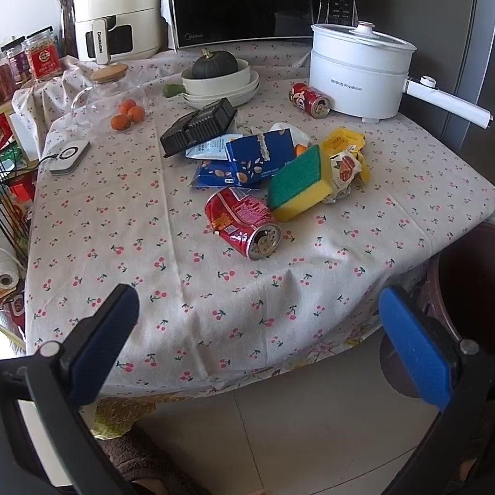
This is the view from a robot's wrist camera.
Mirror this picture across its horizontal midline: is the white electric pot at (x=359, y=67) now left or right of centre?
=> right
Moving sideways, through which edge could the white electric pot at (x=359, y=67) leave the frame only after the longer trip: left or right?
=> left
